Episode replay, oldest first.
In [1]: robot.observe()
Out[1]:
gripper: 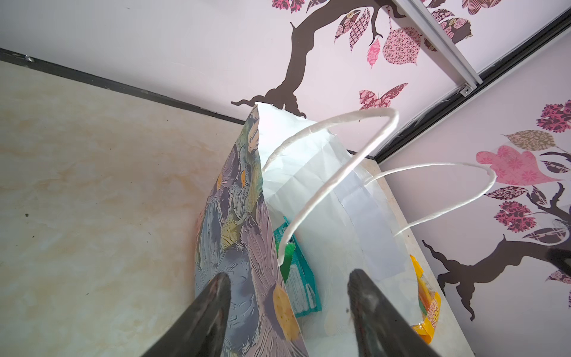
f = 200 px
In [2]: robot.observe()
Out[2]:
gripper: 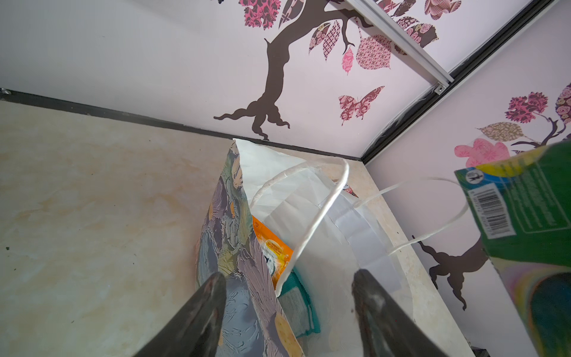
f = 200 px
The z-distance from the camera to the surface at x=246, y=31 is 437 mm.
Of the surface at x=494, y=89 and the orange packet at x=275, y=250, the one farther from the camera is the surface at x=494, y=89.
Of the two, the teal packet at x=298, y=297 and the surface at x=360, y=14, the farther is the surface at x=360, y=14.
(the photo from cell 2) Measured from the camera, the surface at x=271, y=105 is 606 mm away.
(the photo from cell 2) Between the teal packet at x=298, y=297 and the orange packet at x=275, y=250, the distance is 107 mm.
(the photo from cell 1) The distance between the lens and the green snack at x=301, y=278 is 276 mm.
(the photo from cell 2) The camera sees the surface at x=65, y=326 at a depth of 246 mm.
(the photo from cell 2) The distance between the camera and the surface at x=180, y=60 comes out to 434 mm.
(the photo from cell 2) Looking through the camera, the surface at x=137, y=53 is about 398 mm away.
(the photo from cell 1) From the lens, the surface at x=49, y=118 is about 328 mm away.
